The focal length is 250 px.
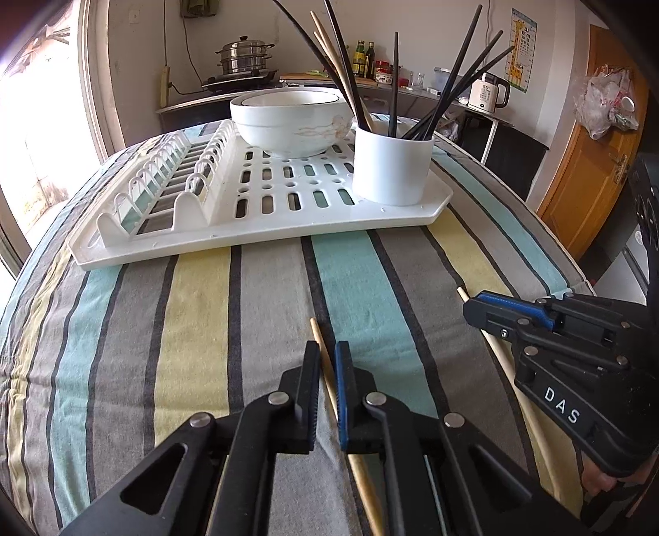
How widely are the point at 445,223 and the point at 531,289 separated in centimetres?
10.3

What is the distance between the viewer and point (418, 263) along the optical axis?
17.7 cm

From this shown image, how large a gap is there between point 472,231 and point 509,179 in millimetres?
1803

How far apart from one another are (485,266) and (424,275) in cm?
6.6

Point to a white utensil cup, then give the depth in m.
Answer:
(392, 169), 0.178 m

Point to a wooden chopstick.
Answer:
[319, 336]

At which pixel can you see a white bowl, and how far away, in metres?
(289, 123), 0.211 metres

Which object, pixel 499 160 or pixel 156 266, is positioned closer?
pixel 156 266

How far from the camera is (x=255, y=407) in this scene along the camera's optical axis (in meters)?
0.074

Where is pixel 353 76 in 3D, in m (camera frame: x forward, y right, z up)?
(0.154, 0.022, 0.167)

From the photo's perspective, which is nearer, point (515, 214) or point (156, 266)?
point (156, 266)

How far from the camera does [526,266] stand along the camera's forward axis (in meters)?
0.186

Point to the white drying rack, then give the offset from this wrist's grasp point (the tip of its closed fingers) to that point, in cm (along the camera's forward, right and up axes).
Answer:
[263, 222], offset (5.3, -4.6, 8.1)

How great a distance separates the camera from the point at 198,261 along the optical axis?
168 mm

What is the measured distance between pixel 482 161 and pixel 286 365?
1504 millimetres

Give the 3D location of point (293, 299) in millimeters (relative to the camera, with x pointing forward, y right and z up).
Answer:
(152, -19, -10)

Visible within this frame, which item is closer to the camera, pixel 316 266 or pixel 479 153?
pixel 316 266

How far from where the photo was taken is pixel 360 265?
0.562ft

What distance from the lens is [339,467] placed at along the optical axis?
0.304ft

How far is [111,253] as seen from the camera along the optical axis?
0.152 meters

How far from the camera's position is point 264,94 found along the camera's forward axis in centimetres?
26.5
